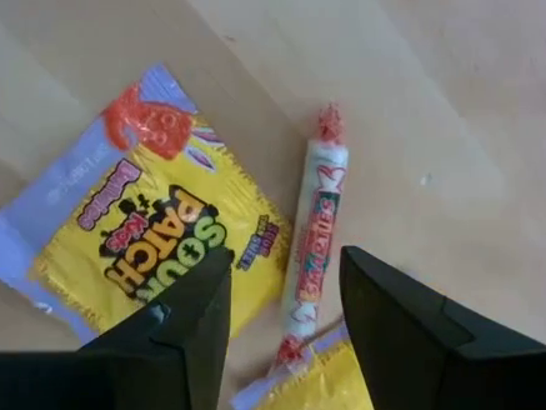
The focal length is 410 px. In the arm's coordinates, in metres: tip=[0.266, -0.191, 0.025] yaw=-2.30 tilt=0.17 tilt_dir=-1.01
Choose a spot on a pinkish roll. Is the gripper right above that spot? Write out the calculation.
Pinkish roll: at (315, 233)
Where the gripper would land: (285, 241)
Error right in the picture ~ 0.009 m
Error up in the picture ~ 0.004 m
Picture right, in the arm's axes = (cos(yaw), sin(yaw)) = (cos(-2.30), sin(-2.30)) = (-0.666, -0.746)
Picture up, in the arm's axes = (-sin(yaw), cos(yaw)) = (0.746, -0.666)
Move = error right * picture right + error up * picture up = 0.009 * (-0.666, -0.746) + 0.004 * (0.746, -0.666) = (-0.003, -0.009) m
Goal = tip + move = (0.266, -0.191) + (-0.003, -0.009) = (0.263, -0.200) m
Length of the move = sqrt((-0.003)**2 + (-0.009)**2) = 0.009 m
Lined up (within 0.02 m)? 0.009 < 0.02, so yes
